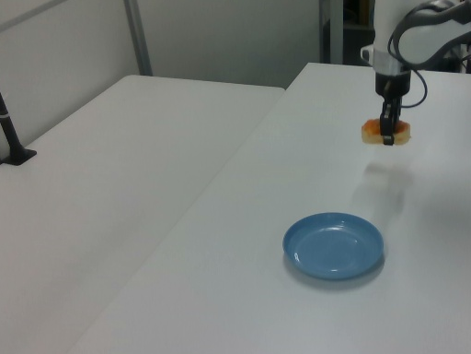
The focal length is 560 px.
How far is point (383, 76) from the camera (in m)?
1.205
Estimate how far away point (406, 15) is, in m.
1.096
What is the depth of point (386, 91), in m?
1.205
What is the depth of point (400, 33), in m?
1.028
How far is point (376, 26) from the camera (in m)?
1.131
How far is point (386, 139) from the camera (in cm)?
128.3
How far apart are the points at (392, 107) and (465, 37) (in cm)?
26.3
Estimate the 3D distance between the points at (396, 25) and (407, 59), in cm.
11.0
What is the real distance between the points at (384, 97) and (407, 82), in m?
0.058
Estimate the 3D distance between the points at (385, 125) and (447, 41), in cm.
26.8
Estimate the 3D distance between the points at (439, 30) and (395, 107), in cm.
26.3
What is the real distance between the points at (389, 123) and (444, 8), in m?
0.260
